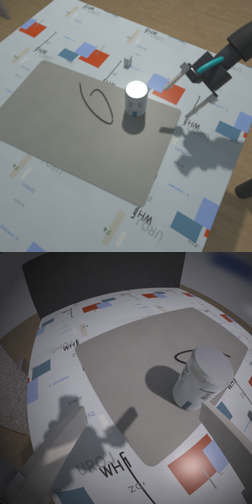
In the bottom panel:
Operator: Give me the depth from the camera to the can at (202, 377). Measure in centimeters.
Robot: 12cm.
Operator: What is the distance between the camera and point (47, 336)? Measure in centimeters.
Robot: 39cm.
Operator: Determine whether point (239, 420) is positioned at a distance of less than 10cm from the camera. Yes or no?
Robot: No.
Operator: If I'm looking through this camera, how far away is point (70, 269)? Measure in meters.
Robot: 0.39m.
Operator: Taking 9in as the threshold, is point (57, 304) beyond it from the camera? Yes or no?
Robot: Yes.
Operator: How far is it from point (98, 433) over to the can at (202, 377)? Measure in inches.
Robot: 8in.
